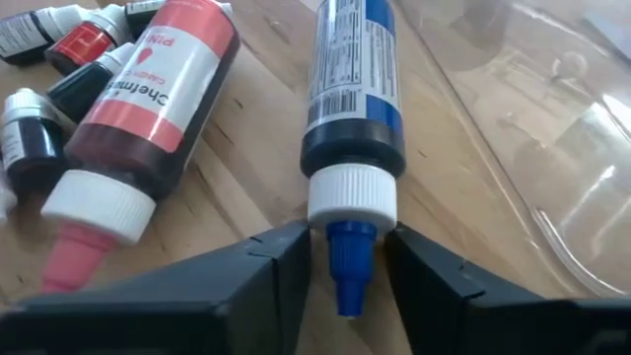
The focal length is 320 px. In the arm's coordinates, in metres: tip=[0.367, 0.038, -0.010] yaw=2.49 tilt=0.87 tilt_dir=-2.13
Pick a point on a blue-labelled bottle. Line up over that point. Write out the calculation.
Blue-labelled bottle: at (353, 146)
Where the gripper would land: (352, 233)
Error right in the image ≈ 0.001 m
Error up in the image ≈ 0.016 m
Image right, in the arm's axes = (cos(yaw), sin(yaw)) = (cos(2.49), sin(2.49)) = (-0.795, 0.606)
Image up, in the arm's axes = (-sin(yaw), cos(yaw)) = (-0.606, -0.795)
Move = error right · image right + error up · image up = 0.001 · (-0.795, 0.606) + 0.016 · (-0.606, -0.795) = (-0.010, -0.012) m
New position = tip + move = (0.367, 0.038) + (-0.010, -0.012) = (0.357, 0.026) m
Distance to move = √((-0.010)² + (-0.012)²) = 0.016 m
Lined up before moving (within 0.02 m)? 0.016 < 0.02, so yes
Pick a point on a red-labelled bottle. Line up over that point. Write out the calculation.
Red-labelled bottle: at (130, 144)
Where the gripper would land: (352, 233)
Error right in the image ≈ -0.068 m
Error up in the image ≈ 0.022 m
Image right, in the arm's axes = (cos(yaw), sin(yaw)) = (cos(2.49), sin(2.49)) = (-0.795, 0.606)
Image up, in the arm's axes = (-sin(yaw), cos(yaw)) = (-0.606, -0.795)
Move = error right · image right + error up · image up = -0.068 · (-0.795, 0.606) + 0.022 · (-0.606, -0.795) = (0.041, -0.059) m
New position = tip + move = (0.367, 0.038) + (0.041, -0.059) = (0.408, -0.021) m
Distance to move = √(0.041² + (-0.059)²) = 0.072 m
Lined up before moving (within 0.02 m)? 0.072 ≥ 0.02, so no
